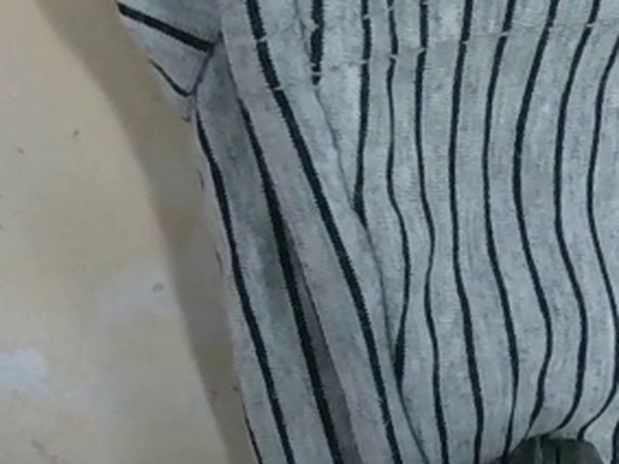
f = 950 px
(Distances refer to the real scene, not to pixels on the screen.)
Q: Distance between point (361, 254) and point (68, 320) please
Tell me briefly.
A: Looks like 0.037 m.
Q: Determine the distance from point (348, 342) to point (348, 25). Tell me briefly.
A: Looks like 0.040 m.
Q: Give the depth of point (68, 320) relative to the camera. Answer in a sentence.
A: I'd say 0.129 m.
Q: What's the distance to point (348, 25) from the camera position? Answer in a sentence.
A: The camera is 0.125 m from point (348, 25).
